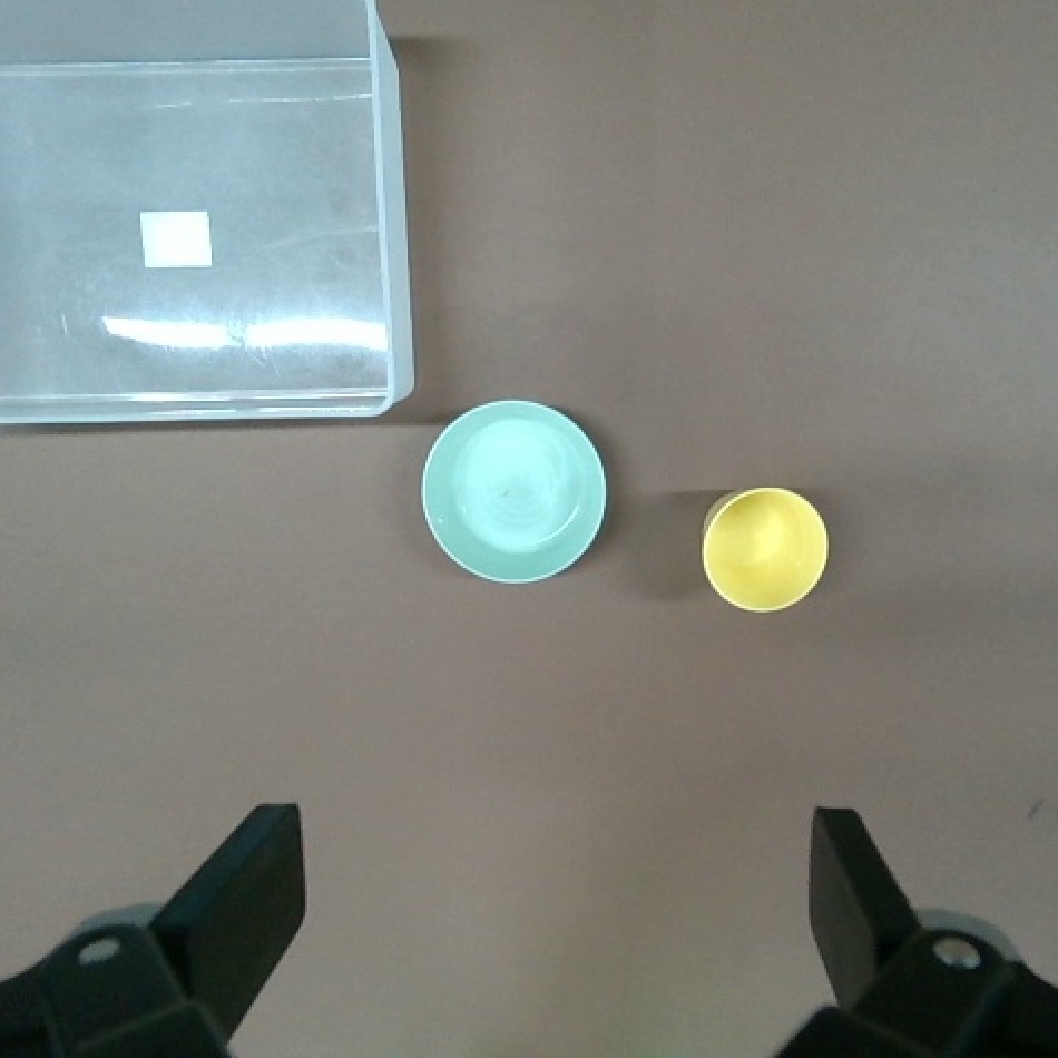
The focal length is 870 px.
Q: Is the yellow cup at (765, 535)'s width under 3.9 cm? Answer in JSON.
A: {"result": false}
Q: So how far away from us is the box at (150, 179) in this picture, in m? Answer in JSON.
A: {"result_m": 0.565}
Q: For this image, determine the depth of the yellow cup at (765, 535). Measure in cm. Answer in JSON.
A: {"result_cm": 59.7}
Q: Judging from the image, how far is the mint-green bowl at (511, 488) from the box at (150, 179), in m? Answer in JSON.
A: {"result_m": 0.312}
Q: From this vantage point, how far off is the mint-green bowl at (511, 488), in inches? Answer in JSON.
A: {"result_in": 23.6}
